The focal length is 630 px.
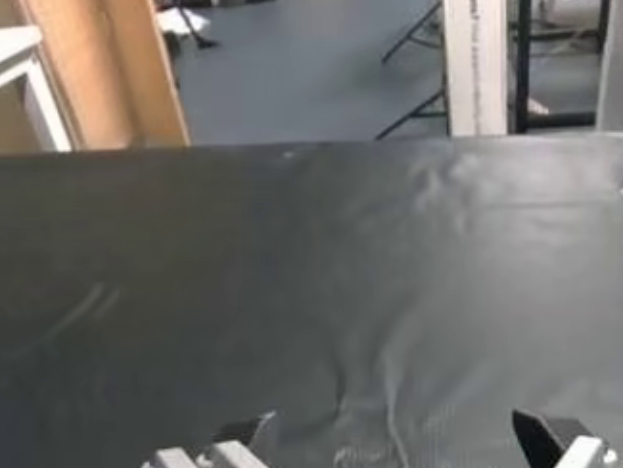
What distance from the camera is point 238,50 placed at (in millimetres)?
3912

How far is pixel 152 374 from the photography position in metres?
0.37

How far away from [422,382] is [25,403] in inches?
8.73

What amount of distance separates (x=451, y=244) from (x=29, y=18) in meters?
1.89

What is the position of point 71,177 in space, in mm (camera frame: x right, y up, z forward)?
(-222, 52, 615)

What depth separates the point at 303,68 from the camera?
3456 millimetres

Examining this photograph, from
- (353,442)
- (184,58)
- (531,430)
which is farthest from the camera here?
(184,58)

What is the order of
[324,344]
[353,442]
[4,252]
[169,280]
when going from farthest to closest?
[4,252]
[169,280]
[324,344]
[353,442]

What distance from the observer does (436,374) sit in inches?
12.94

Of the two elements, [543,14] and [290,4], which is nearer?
[543,14]

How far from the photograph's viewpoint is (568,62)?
294.7cm

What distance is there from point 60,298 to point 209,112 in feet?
8.95

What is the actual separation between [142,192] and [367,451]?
350 millimetres

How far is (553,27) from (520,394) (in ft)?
11.30

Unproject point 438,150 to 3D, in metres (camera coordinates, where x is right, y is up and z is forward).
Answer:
(0.110, 0.072, 0.547)

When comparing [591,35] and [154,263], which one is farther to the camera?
[591,35]

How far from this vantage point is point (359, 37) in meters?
3.77

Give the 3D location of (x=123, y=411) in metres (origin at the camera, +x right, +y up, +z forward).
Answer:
(-0.101, -0.096, 0.344)

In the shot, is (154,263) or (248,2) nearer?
(154,263)

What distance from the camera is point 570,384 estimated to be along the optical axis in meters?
0.31

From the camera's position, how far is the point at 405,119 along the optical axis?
238.7 cm

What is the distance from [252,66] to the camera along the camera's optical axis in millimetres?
3617

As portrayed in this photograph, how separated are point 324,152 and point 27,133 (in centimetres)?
196.2
